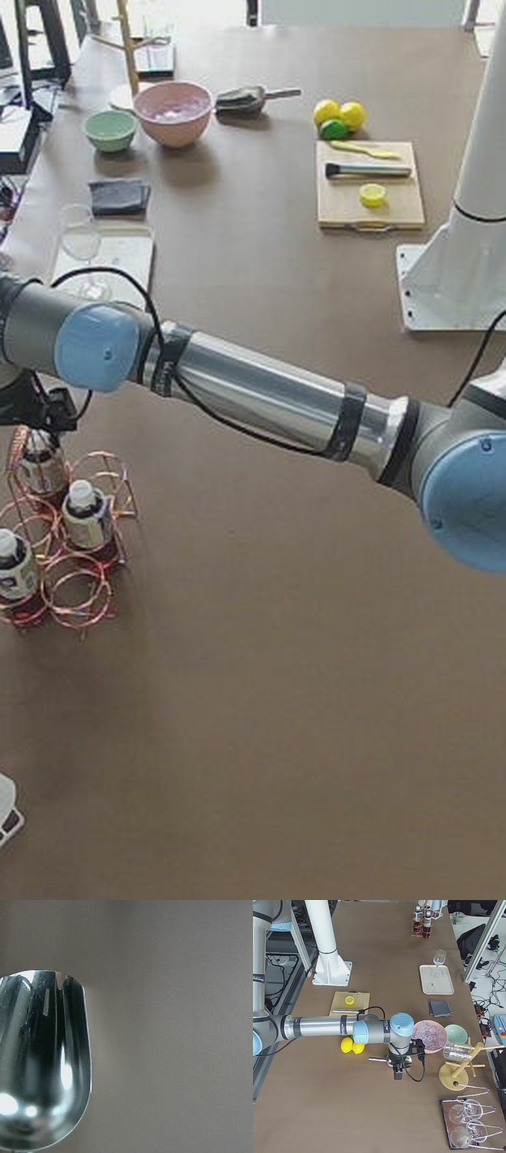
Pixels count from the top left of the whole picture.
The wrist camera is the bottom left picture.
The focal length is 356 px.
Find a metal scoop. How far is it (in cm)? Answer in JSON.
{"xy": [27, 1066], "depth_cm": 29.5}
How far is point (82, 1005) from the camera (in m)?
0.307
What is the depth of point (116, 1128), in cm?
32.6
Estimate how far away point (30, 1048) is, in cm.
29.7
